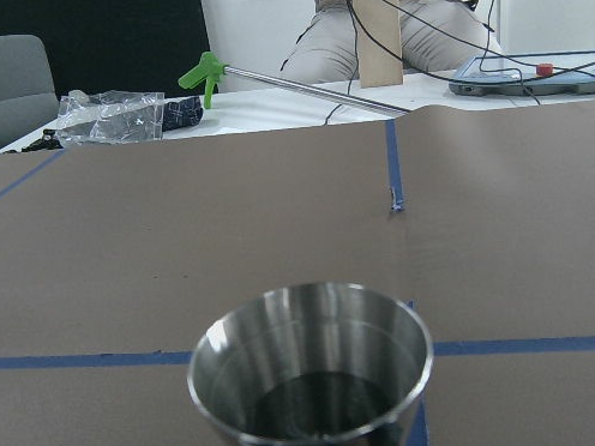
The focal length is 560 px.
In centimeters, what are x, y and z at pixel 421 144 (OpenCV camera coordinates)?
(12.2, -7.7, 54.5)

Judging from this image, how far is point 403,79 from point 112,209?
89.7 centimetres

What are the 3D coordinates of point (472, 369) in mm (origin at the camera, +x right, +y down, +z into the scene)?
(82, 69, 262)

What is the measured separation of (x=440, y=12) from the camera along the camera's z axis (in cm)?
143.8

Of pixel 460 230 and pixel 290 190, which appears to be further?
pixel 290 190

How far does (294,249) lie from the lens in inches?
15.34

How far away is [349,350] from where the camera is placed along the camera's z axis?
0.436 feet

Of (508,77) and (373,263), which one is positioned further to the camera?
(508,77)

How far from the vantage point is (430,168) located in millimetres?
489

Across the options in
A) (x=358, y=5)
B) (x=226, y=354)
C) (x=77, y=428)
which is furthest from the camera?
(x=358, y=5)

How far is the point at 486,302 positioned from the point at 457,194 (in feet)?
0.478

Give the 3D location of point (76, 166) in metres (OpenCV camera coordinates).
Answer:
(-0.248, -0.064, 0.633)

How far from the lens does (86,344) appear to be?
324 millimetres

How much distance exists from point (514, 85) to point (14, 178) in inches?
32.38

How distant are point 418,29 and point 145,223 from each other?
122.2 centimetres

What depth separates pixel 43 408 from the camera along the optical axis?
28.2 centimetres

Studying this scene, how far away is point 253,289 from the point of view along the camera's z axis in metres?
0.352

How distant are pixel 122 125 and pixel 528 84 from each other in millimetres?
719

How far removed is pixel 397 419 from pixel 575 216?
0.327 meters

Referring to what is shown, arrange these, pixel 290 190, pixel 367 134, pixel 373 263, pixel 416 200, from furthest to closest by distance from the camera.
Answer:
pixel 367 134, pixel 290 190, pixel 416 200, pixel 373 263

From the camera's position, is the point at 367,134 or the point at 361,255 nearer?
the point at 361,255

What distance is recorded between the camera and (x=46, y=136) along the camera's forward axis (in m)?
0.952

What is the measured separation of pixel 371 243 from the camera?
1.257 feet
